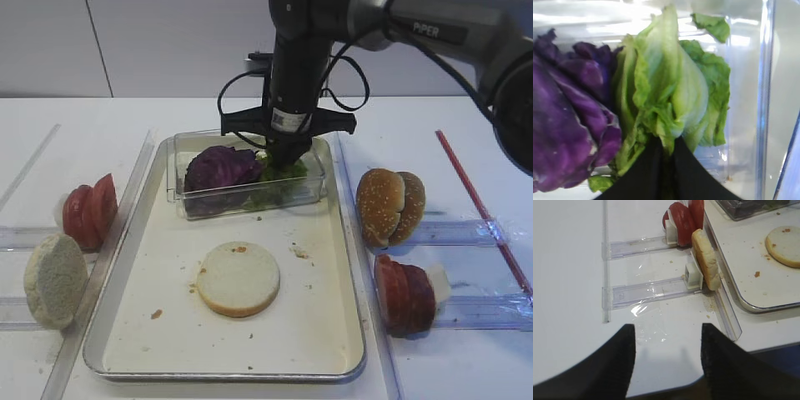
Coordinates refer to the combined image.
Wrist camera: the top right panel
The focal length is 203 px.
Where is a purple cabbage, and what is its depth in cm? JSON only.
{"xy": [566, 125], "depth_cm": 10.6}
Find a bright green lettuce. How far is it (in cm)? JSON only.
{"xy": [666, 91], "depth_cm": 10.3}
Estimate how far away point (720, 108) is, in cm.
12.6
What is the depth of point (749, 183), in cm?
15.0
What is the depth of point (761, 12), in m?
0.12
